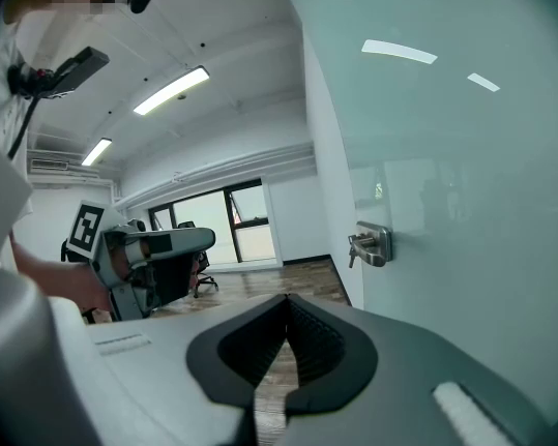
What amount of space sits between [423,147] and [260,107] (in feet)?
10.44

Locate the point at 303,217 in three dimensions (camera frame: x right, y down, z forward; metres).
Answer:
(0.447, -0.093, 2.782)

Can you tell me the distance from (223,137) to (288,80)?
157.9 centimetres

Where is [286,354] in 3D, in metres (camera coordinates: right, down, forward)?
(0.047, 1.089, 1.083)

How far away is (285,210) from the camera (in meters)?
2.81

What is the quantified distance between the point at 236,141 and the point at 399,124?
299.5 cm

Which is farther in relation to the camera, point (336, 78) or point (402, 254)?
point (336, 78)

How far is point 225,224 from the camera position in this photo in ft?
10.82

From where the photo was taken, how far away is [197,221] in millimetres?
3408

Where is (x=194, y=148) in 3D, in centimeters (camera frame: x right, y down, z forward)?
(-174.6, -150.0, 279.4)

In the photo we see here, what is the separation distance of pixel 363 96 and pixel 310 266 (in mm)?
2669

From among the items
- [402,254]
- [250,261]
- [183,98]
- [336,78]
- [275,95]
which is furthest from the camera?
[250,261]

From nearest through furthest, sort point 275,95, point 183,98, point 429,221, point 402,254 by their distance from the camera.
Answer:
point 429,221
point 402,254
point 183,98
point 275,95

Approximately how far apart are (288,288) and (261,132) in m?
2.62

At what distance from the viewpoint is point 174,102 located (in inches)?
79.54

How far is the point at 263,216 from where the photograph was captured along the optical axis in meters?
3.12

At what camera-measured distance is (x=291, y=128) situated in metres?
2.48

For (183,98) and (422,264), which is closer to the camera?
(422,264)

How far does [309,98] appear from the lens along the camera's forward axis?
4.828 ft

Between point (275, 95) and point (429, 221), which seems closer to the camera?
point (429, 221)

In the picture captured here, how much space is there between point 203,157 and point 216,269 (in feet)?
7.62

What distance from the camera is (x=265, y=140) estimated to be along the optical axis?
2574mm

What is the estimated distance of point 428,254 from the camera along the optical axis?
16.8 centimetres
